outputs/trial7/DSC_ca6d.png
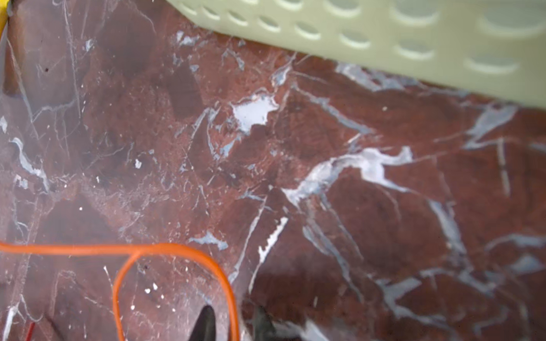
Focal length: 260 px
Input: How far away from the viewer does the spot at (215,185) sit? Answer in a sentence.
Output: The depth at the spot at (215,185) is 118 millimetres.
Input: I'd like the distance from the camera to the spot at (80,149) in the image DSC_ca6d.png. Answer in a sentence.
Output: The spot at (80,149) in the image DSC_ca6d.png has a depth from the camera of 175 millimetres.
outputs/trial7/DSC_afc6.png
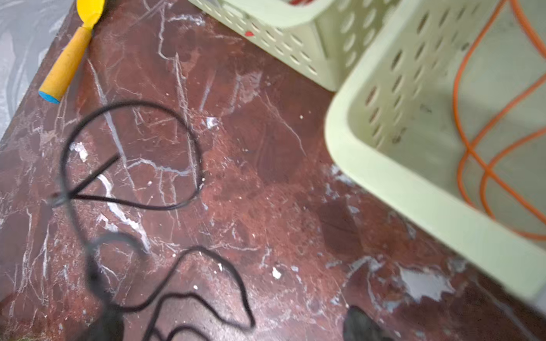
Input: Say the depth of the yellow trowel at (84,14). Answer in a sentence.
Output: From the viewpoint of this photo, the yellow trowel at (84,14) is 324 millimetres away.
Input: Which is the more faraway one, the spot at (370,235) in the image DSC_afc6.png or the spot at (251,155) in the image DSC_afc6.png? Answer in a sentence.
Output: For the spot at (370,235) in the image DSC_afc6.png versus the spot at (251,155) in the image DSC_afc6.png, the deeper object is the spot at (251,155) in the image DSC_afc6.png.
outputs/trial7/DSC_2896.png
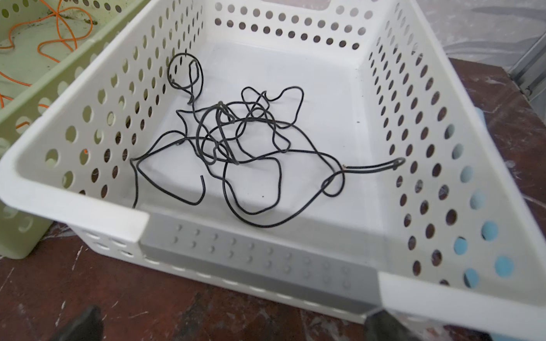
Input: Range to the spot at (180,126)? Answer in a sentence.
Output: The spot at (180,126) lies at roughly 220 millimetres from the camera.
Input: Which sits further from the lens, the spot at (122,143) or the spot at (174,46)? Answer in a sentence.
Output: Of the pair the spot at (174,46) and the spot at (122,143), the one farther out is the spot at (174,46).
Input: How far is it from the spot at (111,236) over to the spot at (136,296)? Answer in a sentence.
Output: The distance from the spot at (111,236) to the spot at (136,296) is 83 millimetres.
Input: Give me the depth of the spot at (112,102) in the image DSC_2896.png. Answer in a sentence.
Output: The depth of the spot at (112,102) in the image DSC_2896.png is 142 millimetres.
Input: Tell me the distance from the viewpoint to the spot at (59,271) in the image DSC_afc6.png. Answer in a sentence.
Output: The range from the camera to the spot at (59,271) in the image DSC_afc6.png is 248 millimetres.
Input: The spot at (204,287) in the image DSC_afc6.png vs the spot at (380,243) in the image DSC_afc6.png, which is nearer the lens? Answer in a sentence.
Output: The nearer to the camera, of the spot at (204,287) in the image DSC_afc6.png and the spot at (380,243) in the image DSC_afc6.png, is the spot at (380,243) in the image DSC_afc6.png.
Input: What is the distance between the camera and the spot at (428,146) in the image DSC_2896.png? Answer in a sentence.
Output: The spot at (428,146) in the image DSC_2896.png is at a depth of 185 millimetres.
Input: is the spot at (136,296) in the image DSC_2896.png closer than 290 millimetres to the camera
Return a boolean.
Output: True
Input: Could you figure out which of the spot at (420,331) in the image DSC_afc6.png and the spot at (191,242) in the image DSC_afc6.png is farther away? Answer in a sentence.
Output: Comparing the spot at (420,331) in the image DSC_afc6.png with the spot at (191,242) in the image DSC_afc6.png, the object at greater depth is the spot at (191,242) in the image DSC_afc6.png.
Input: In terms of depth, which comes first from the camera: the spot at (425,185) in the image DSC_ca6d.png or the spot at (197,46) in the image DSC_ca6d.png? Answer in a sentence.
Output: Of the spot at (425,185) in the image DSC_ca6d.png and the spot at (197,46) in the image DSC_ca6d.png, nearest the camera position is the spot at (425,185) in the image DSC_ca6d.png.
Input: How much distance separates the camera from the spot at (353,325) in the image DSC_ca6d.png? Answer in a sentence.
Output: The camera is separated from the spot at (353,325) in the image DSC_ca6d.png by 89 millimetres.
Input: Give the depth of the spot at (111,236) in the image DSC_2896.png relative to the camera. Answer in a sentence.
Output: The camera is separated from the spot at (111,236) in the image DSC_2896.png by 81 millimetres.
